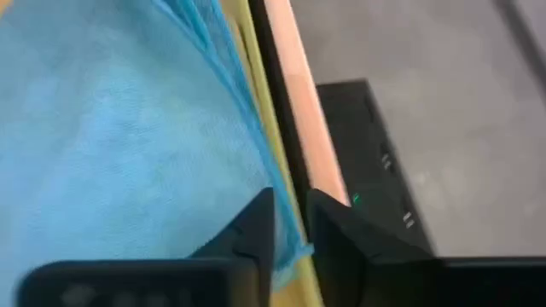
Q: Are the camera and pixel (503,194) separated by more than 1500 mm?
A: No
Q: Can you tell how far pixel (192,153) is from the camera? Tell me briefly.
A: Maybe 147 mm.
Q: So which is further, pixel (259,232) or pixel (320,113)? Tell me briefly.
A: Pixel (320,113), it's more distant.
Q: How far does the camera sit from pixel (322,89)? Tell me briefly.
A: Estimated at 561 mm.
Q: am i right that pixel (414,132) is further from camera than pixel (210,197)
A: Yes
